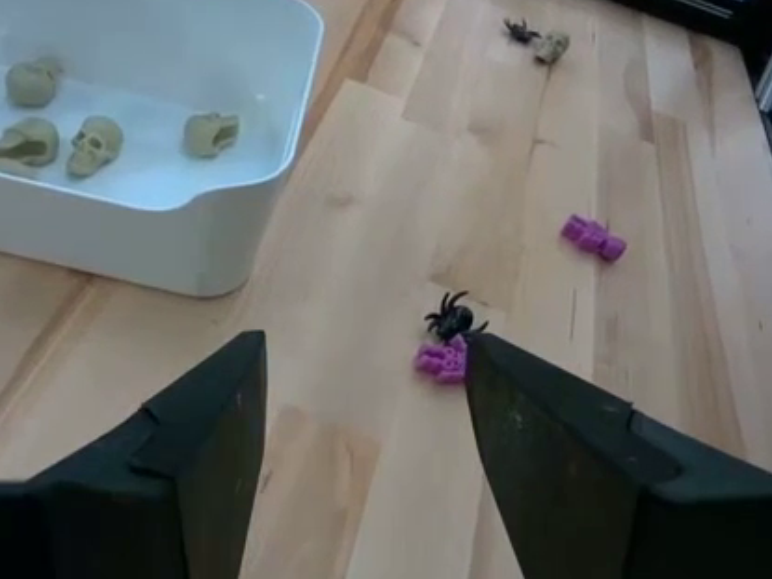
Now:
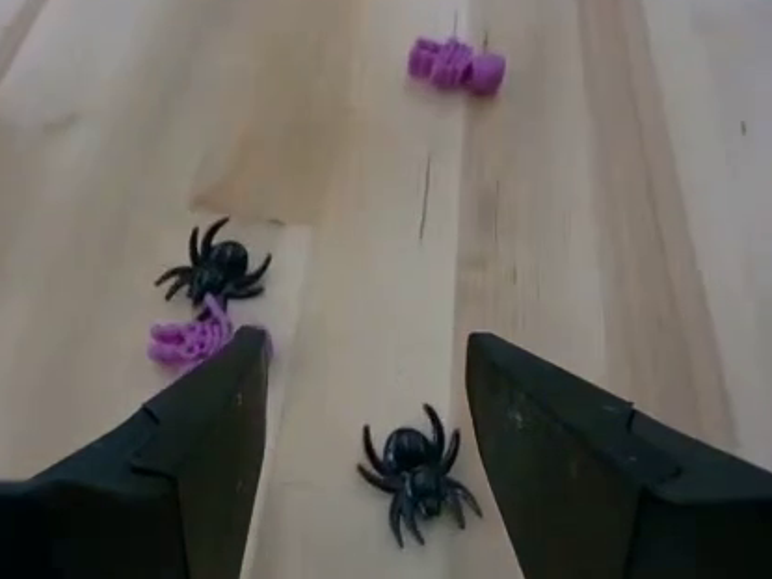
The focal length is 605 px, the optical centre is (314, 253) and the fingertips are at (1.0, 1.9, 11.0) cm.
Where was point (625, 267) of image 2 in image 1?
[692, 386]
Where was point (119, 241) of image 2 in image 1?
[387, 288]
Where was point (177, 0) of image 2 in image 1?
[411, 142]
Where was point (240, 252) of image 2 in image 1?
[469, 314]
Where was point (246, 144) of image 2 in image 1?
[462, 249]
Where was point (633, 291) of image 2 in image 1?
[696, 401]
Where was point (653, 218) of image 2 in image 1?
[708, 363]
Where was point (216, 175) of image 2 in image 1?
[445, 265]
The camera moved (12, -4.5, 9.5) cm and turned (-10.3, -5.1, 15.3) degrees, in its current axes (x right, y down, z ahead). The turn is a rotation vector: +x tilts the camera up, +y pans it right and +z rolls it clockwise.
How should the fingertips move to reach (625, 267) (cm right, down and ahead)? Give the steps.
Same point in image 1: (692, 386)
Lens distortion: small
Corrected for the turn = (692, 386) rotated by (10.3, 5.1, -15.3) degrees = (776, 165)
Shift in x = 776 - 625 = 151 px
Pixels from centre = 776 - 314 = 462 px
Depth = (focal length · move right - pixels from centre · move ahead) / shift = (605 · 12 - 462 · 9.5) / 151 = (7260 - 4389) / 151 = 2871 / 151 = 19.0 cm
Right of the camera = (x - centre x) · depth / focal length = (625 - 314) · 19.0 / 605 = 9.8 cm
Down from the camera = (y - centre y) · depth / focal length = (267 - 253) · 19.0 / 605 = 0.4 cm
Offset = (right, down, depth) - fingertips = (9.8, 0.4, 19.0) - (1.0, 1.9, 11.0) = (8.8, -1.5, 8.0) cm
Between the fingers? no
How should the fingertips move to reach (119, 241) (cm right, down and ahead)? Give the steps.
Same point in image 1: (387, 288)
Lens distortion: small
Corrected for the turn = (387, 288) rotated by (10.3, 5.1, -15.3) degrees = (435, 151)
Shift in x = 435 - 119 = 316 px
Pixels from centre = 435 - 314 = 121 px
Depth = (focal length · move right - pixels from centre · move ahead) / shift = (605 · 12 - 121 · 9.5) / 316 = (7260 - 1149.5) / 316 = 6110.5 / 316 = 19.3 cm
Right of the camera = (x - centre x) · depth / focal length = (119 - 314) · 19.3 / 605 = -6.2 cm
Down from the camera = (y - centre y) · depth / focal length = (241 - 253) · 19.3 / 605 = -0.4 cm
Offset = (right, down, depth) - fingertips = (-6.2, -0.4, 19.3) - (1.0, 1.9, 11.0) = (-7.2, -2.3, 8.3) cm
Between the fingers? no
